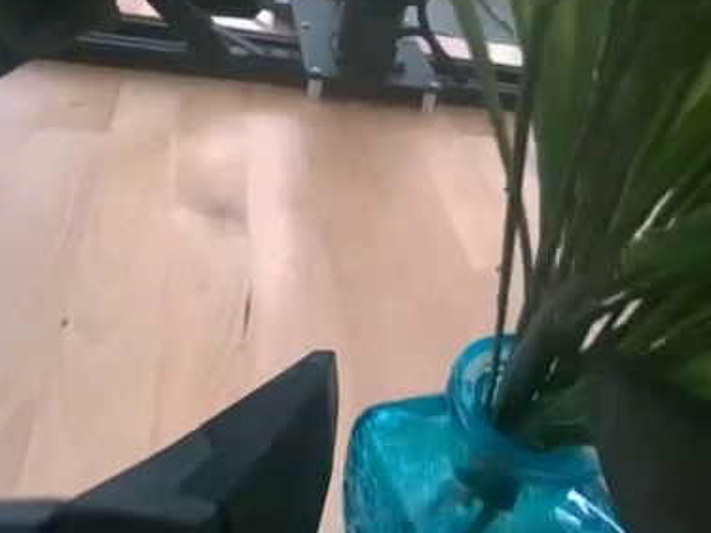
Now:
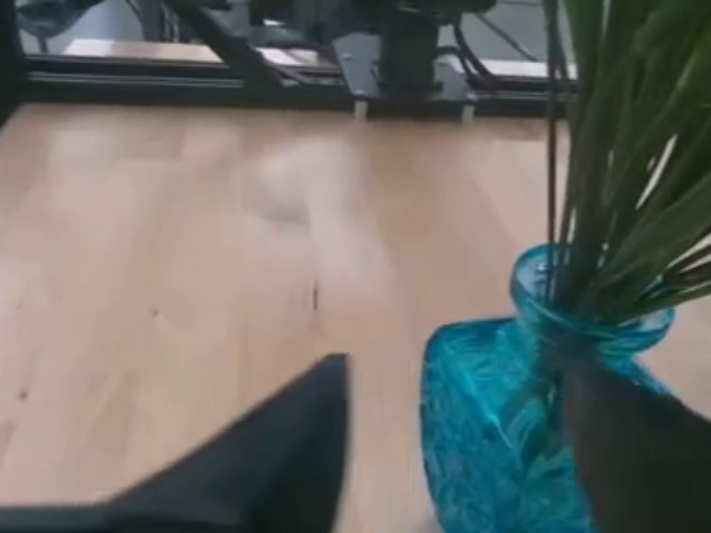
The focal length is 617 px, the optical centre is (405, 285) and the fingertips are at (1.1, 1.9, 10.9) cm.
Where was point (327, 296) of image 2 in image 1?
[259, 315]
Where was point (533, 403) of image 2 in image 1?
[457, 508]
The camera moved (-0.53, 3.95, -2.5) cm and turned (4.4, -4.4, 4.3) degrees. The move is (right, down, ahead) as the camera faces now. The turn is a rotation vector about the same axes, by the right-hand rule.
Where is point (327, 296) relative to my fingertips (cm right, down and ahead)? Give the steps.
In image 1: (259, 315)
Lens distortion: small
Corrected for the turn = (259, 315) rotated by (-4.4, 4.4, -4.3) degrees = (312, 371)
Shift in y = 371 - 296 = 75 px
Pixels from centre = 371 - 285 = 86 px
Depth = (focal length * move down - pixels from centre * move ahead) / shift = (617 * 3.95 - 86 * (-2.5)) / 75 = (2437.15 - (-215)) / 75 = 2652.15 / 75 = 35.4 cm
Right of the camera = (x - centre x) * depth / focal length = (327 - 405) * 35.4 / 617 = -4.5 cm
Down from the camera = (y - centre y) * depth / focal length = (296 - 285) * 35.4 / 617 = 0.6 cm
From the fingertips = (right, down, depth) - fingertips = (-4.5, 0.6, 35.4) - (1.1, 1.9, 10.9) = (-5.6, -1.3, 24.5) cm
Between the fingers? no
